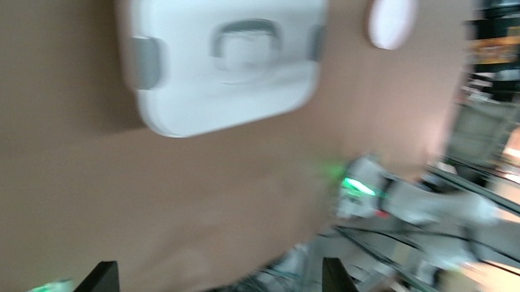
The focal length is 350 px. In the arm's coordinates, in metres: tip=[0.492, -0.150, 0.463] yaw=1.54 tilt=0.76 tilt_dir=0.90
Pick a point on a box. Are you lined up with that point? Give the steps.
Box: at (224, 43)
Where the gripper would land if it went straight down: (38, 55)
Offset right in the image ≈ 0.223 m
Offset up in the image ≈ 0.007 m
Image right, in the arm's axes = (cos(yaw), sin(yaw)) = (cos(1.54), sin(1.54)) = (0.031, 1.000)
Image up, in the arm's axes = (-sin(yaw), cos(yaw)) = (-1.000, 0.031)
Move = offset right × image right + offset up × image up = 0.223 × (0.031, 1.000) + 0.007 × (-1.000, 0.031) = (0.000, 0.223) m
Target = tip + move = (0.492, -0.150) + (0.000, 0.223) = (0.492, 0.073) m
Length of the move = √(0.000² + 0.223²) = 0.223 m
Lined up (within 0.02 m)? 0.223 ≥ 0.02, so no
